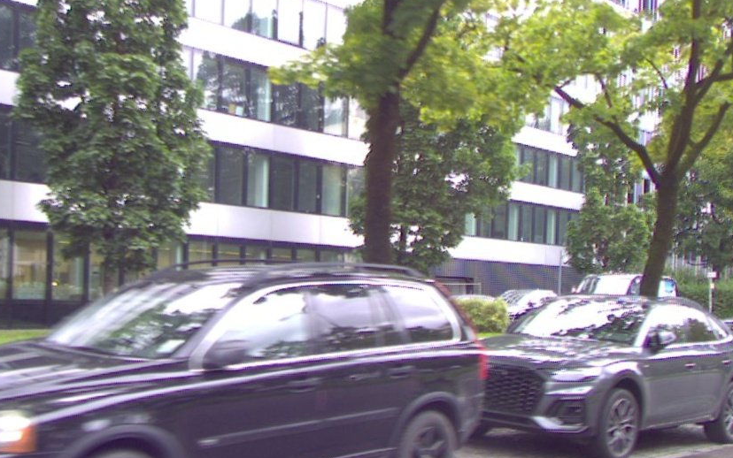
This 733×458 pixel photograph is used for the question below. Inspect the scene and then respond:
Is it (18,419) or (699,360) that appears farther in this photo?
(699,360)

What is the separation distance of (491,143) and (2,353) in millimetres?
29680

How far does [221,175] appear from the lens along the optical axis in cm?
3625

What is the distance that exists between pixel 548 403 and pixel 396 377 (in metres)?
2.95

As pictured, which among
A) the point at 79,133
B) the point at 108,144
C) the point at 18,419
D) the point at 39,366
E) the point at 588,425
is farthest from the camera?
the point at 79,133

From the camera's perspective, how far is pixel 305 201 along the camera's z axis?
3894 centimetres

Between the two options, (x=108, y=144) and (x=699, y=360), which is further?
(x=108, y=144)

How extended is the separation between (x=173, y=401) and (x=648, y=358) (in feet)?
20.2

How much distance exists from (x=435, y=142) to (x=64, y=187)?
14.8 metres

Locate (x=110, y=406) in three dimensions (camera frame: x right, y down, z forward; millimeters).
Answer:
(-1359, 904, 4483)

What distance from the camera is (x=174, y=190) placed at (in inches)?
929

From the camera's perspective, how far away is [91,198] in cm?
2194

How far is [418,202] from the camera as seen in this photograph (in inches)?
1283

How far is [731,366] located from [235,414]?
7.47 m

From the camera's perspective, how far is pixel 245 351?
5.20m

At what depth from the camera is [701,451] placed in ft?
32.7

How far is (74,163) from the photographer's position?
22317 millimetres

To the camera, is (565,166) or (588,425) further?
(565,166)

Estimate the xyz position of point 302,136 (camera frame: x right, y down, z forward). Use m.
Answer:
(-2.63, -3.55, 35.66)

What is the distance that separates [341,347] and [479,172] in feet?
95.8

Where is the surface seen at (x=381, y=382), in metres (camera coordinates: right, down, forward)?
(0.10, 1.04, 6.24)

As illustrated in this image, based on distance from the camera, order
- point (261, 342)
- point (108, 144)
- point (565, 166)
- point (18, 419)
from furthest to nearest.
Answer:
point (565, 166)
point (108, 144)
point (261, 342)
point (18, 419)

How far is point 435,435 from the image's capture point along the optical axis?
6.92 metres
